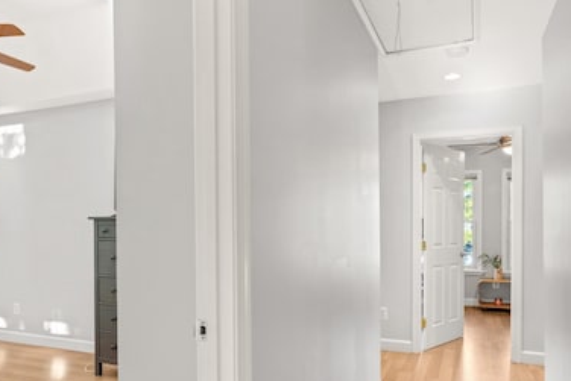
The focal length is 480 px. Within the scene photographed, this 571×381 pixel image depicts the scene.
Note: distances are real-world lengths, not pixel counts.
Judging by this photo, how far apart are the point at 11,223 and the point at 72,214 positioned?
0.86m

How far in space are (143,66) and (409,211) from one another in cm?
324

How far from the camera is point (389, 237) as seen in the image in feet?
15.6

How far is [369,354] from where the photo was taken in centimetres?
292

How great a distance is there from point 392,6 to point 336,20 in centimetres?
63

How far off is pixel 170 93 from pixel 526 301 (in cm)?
369

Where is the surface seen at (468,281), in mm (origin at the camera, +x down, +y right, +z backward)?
(1425, 2850, -7332)

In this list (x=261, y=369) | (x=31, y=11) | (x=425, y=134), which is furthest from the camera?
(x=425, y=134)

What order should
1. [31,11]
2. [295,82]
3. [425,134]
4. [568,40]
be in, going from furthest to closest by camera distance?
[425,134]
[31,11]
[568,40]
[295,82]

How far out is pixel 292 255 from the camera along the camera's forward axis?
1731 mm

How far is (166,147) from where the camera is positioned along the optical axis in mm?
2048

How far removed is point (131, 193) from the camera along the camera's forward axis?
2124 mm

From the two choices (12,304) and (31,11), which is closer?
(31,11)

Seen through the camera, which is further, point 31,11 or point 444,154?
point 444,154

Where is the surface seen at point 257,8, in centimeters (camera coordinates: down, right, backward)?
(-56, -9, -156)

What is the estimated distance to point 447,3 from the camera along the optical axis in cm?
290

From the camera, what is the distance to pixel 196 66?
1.45 metres

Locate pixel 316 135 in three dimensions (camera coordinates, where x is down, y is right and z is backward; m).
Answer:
(-0.23, 0.13, -2.07)

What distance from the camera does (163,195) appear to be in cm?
205

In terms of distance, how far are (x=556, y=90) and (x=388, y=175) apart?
222 centimetres

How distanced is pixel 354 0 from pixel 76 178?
3459 millimetres

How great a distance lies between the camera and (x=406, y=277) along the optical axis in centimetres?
464

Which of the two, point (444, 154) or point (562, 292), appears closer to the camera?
point (562, 292)
